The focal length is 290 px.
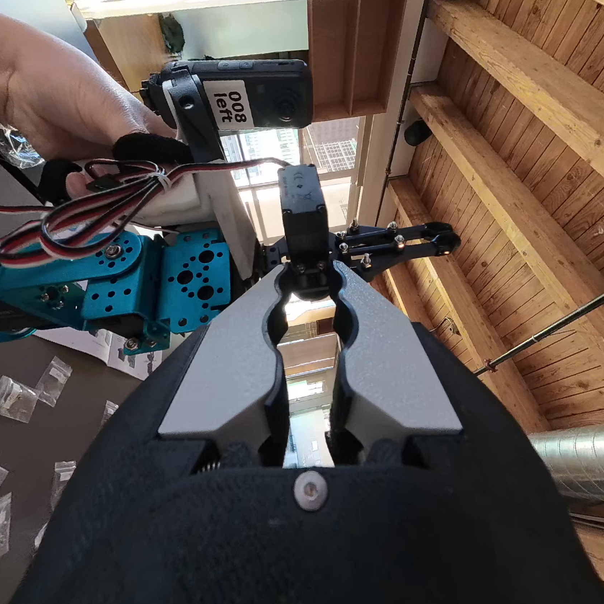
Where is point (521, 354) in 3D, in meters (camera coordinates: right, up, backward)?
(2.067, -0.481, -2.661)

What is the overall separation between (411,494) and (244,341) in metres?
0.057

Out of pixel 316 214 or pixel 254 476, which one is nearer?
pixel 254 476

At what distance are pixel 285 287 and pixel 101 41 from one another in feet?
10.275

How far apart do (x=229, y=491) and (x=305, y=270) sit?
0.095 m

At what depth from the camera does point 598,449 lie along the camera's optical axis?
1.409m

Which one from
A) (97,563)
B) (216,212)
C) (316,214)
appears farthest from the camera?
(216,212)

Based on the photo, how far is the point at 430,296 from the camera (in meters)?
4.203

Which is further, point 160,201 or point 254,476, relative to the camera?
point 160,201

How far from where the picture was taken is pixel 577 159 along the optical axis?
1784 mm

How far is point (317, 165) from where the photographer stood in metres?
3.978

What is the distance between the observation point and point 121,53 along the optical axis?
2196mm

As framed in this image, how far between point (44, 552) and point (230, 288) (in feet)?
0.354

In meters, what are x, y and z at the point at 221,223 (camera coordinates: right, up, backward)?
(-0.040, 0.040, -0.146)

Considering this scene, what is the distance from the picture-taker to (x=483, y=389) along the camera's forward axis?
0.234 ft

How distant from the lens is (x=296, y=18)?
2.533 m

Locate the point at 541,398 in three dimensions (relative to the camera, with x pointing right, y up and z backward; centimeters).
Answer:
(213.7, -85.3, -253.9)

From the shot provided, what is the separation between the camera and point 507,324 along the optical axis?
9.009 feet

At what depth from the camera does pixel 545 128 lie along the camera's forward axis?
195.8 cm

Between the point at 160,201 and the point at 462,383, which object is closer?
the point at 462,383

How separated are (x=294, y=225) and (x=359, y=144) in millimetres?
4129

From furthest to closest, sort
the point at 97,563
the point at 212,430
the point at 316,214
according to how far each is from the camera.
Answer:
1. the point at 316,214
2. the point at 212,430
3. the point at 97,563

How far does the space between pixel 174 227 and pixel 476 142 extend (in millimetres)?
3196
